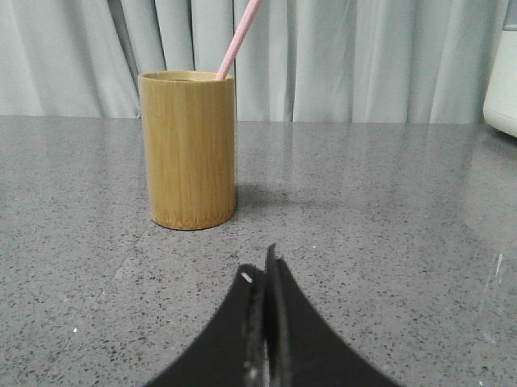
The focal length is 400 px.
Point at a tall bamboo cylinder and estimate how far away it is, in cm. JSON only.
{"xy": [187, 148], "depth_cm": 32.6}
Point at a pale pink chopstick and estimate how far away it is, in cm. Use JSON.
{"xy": [240, 39], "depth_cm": 31.7}
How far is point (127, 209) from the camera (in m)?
0.396
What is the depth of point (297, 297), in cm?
9.1
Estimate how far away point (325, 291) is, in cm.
27.3
